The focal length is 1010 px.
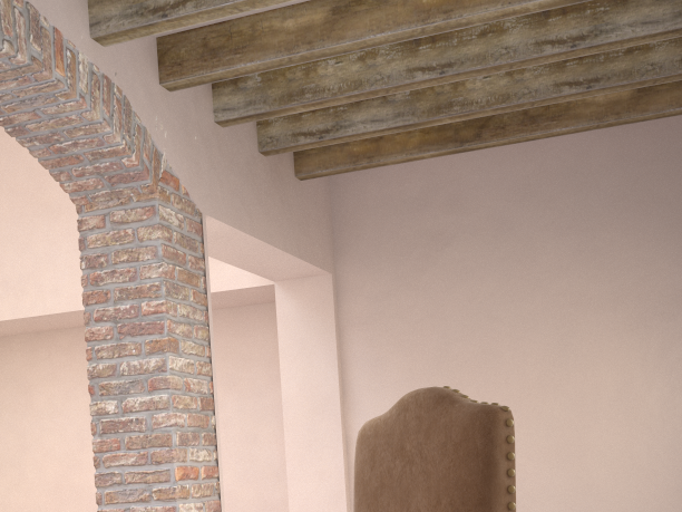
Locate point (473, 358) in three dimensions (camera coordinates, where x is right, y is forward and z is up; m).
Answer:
(0.79, 6.12, -0.61)

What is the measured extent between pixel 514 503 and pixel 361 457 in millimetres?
439

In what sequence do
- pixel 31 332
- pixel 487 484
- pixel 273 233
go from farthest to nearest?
pixel 31 332 > pixel 273 233 > pixel 487 484

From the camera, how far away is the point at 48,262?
23.5 ft

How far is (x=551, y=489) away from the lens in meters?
5.85

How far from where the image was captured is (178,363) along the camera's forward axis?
4254 mm

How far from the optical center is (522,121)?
5.61 metres

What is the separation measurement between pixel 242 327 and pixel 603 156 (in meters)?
2.74

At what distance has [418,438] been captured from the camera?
2123 mm

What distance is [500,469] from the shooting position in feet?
6.49

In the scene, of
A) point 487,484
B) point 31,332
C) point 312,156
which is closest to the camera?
point 487,484

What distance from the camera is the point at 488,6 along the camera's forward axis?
13.3ft

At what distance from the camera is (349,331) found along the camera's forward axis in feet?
21.0

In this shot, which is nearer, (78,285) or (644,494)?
(644,494)

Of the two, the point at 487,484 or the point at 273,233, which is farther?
the point at 273,233

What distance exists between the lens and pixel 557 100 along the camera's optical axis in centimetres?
510

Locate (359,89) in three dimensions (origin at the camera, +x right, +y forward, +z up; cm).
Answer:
(8, 476, 71)

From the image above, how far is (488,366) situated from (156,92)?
2.69 metres

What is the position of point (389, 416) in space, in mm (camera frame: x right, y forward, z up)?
(110, 2247, -354)

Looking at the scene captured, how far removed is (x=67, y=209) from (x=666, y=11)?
4.28 metres

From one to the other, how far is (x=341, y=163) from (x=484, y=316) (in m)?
1.24

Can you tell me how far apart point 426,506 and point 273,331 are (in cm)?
528

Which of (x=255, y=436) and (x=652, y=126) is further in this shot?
(x=255, y=436)
